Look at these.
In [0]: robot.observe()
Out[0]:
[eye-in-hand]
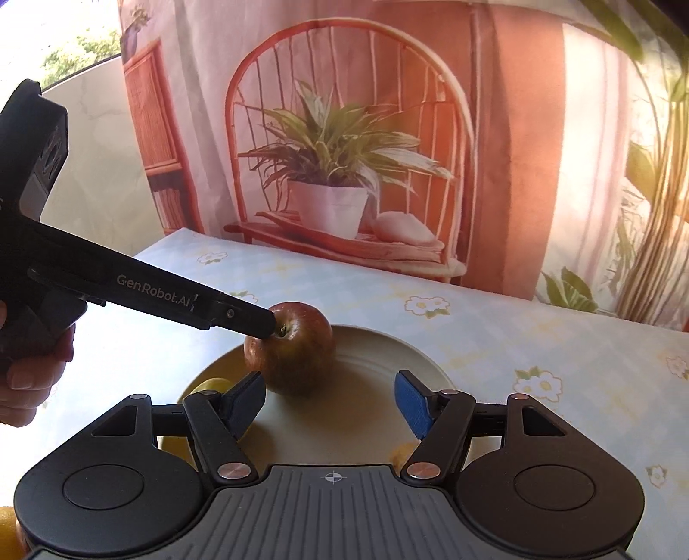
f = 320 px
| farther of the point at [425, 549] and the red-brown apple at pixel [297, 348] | The red-brown apple at pixel [297, 348] |
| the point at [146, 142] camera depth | 583 millimetres |
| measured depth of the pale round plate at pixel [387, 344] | 237 millimetres |
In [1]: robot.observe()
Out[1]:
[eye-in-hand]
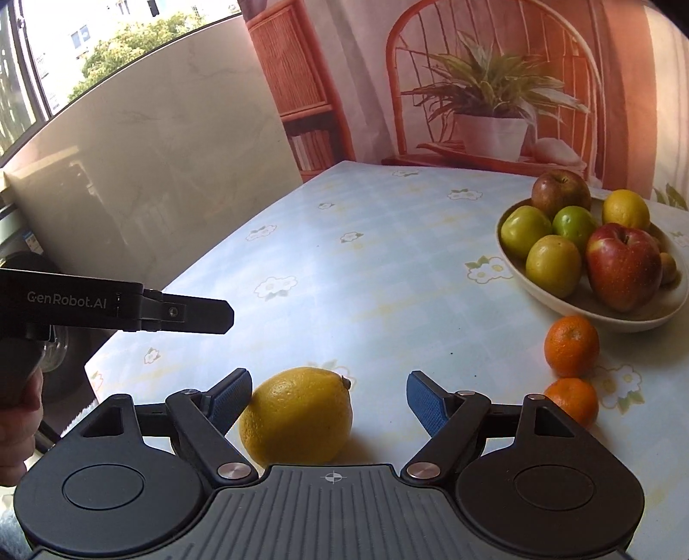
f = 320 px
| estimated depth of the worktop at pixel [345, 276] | 302 millimetres |
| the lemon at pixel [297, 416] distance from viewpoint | 119 millimetres |
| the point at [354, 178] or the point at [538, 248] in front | The point at [538, 248] |
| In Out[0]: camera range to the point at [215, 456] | 60 millimetres |
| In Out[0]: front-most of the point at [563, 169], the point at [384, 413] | The point at [384, 413] |
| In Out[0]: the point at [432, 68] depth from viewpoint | 288 millimetres |
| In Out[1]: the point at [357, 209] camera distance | 407 millimetres |
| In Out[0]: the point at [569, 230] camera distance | 322 millimetres |
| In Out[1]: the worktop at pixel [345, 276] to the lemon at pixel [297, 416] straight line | 198 millimetres |
